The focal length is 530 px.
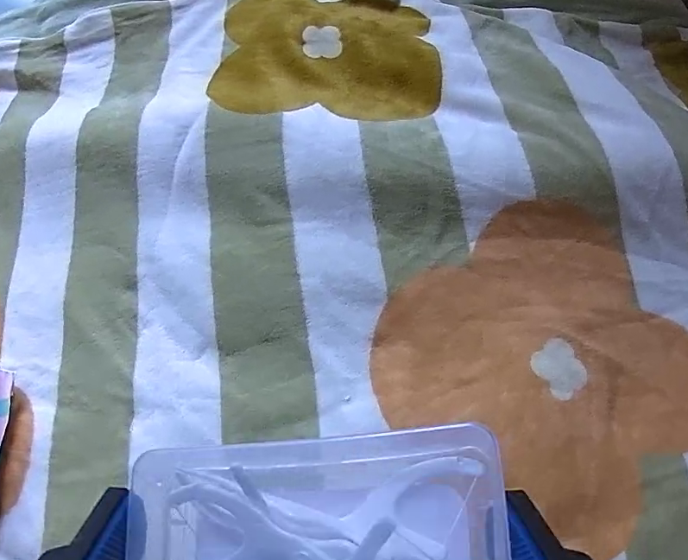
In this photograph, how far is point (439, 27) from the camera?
1.701 ft

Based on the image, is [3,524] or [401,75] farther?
[401,75]

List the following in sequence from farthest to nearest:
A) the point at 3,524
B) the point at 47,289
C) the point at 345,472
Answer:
1. the point at 47,289
2. the point at 3,524
3. the point at 345,472

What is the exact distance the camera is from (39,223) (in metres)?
0.448

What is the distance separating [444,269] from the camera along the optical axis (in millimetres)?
399

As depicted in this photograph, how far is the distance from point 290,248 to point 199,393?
5.23 inches

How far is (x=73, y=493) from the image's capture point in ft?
1.051

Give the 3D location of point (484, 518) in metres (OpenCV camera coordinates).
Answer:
(0.031, 0.050, 0.102)

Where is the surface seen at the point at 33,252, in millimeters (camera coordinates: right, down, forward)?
(-289, -34, 433)

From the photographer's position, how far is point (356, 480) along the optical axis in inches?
4.30

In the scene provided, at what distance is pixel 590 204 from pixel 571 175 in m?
0.029

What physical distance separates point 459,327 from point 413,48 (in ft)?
0.969

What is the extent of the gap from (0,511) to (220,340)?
0.728ft

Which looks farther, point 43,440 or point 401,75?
point 401,75

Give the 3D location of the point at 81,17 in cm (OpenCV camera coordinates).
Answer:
(-33.0, -35.6, 56.6)

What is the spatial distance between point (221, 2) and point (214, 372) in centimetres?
46.3

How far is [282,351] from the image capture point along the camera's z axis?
378 millimetres

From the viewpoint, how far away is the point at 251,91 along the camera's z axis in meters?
0.486

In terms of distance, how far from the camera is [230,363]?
0.374 metres

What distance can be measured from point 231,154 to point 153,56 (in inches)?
8.59

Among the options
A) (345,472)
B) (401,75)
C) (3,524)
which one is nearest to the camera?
(345,472)

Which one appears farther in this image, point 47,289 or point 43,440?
point 47,289

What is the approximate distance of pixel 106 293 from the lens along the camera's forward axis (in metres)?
0.410
